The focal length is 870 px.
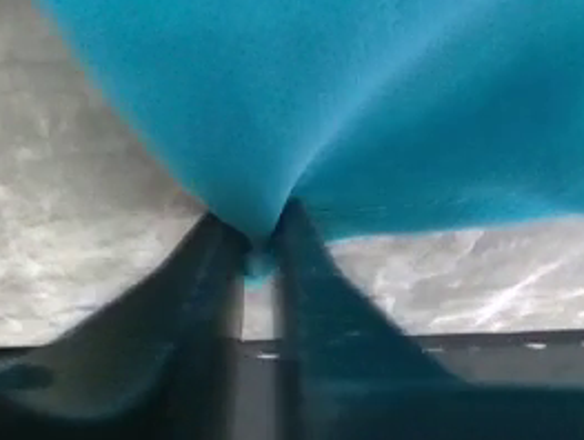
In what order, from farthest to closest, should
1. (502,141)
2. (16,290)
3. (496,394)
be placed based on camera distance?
(16,290)
(502,141)
(496,394)

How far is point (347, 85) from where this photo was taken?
0.121 meters

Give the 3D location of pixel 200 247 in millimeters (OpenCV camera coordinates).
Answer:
(-12, 3, 117)

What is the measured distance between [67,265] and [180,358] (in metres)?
0.081

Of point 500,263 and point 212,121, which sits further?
point 500,263

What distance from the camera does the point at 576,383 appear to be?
227 millimetres

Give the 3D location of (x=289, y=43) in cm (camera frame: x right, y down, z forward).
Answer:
(0.0, -2.4, 11.4)

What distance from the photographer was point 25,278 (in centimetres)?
16.1

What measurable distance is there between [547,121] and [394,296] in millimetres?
60

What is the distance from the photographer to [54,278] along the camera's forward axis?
16.2cm

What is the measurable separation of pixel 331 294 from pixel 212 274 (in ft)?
0.055

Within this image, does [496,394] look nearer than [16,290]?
Yes

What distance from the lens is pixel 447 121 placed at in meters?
0.135

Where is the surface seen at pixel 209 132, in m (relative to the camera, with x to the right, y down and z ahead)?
(-0.012, -0.013, 0.127)

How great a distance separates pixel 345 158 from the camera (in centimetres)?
14.0

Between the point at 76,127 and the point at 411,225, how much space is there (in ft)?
0.202

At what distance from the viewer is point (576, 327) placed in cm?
20.6

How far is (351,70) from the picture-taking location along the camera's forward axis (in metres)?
0.119

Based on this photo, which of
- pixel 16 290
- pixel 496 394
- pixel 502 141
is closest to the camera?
pixel 496 394

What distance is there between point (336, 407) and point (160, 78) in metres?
0.090

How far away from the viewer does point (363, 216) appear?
0.500 ft

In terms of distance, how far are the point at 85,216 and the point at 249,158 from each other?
0.033m
